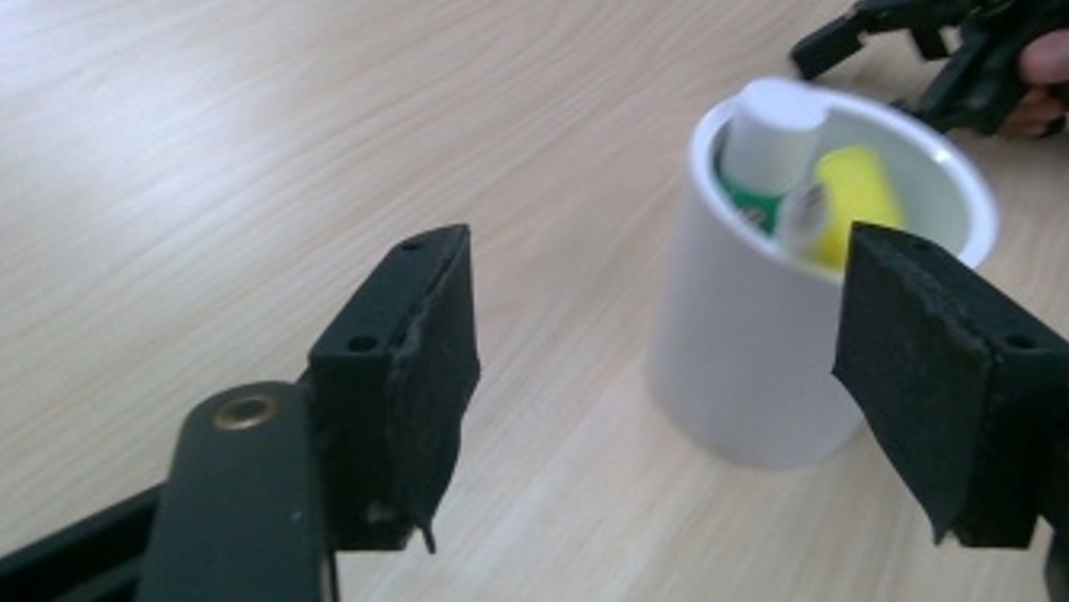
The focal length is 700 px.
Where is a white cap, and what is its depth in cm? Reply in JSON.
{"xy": [769, 155], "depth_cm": 20.0}
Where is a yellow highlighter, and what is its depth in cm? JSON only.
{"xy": [849, 171], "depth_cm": 21.1}
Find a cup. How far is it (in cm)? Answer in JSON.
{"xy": [744, 385], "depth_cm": 20.7}
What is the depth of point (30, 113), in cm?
31.9
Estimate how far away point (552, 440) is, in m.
0.232
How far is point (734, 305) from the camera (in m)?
0.190
